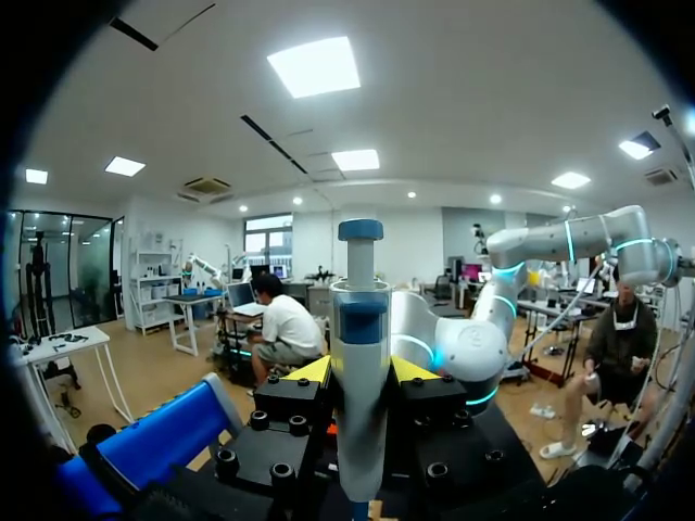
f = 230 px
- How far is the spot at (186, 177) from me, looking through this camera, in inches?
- ~104.9 in
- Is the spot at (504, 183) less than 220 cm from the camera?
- No
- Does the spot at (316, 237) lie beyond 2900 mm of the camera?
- Yes
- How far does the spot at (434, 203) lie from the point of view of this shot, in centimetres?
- ~488.1 cm
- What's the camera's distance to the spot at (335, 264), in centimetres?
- ~550.9 cm
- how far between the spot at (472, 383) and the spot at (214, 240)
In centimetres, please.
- ~600.9 cm
